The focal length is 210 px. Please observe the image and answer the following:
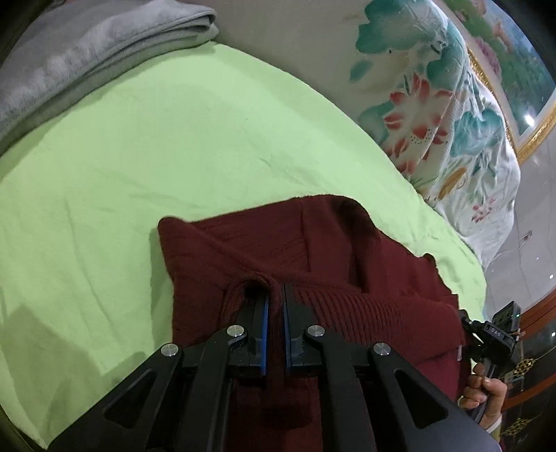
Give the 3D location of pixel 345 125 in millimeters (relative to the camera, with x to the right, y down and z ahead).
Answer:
(123, -184, 320)

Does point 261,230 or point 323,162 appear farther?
point 323,162

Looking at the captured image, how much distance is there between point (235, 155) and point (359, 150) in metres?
0.235

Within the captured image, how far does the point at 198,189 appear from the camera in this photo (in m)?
0.146

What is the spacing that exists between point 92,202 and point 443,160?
23.10 inches

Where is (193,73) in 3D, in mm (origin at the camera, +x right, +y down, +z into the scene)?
(-94, -188, 189)

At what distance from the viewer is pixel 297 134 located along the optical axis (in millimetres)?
238

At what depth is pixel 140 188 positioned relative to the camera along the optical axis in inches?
4.78

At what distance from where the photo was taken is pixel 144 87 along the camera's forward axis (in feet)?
0.495

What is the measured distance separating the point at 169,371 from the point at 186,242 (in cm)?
6.6

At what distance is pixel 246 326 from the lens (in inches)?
3.19

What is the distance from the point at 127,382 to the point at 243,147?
0.191 m

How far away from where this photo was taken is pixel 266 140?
205 millimetres

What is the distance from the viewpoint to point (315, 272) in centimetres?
15.6

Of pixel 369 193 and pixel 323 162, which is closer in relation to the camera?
pixel 323 162

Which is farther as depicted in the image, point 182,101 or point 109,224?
point 182,101

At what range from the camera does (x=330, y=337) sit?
73 mm
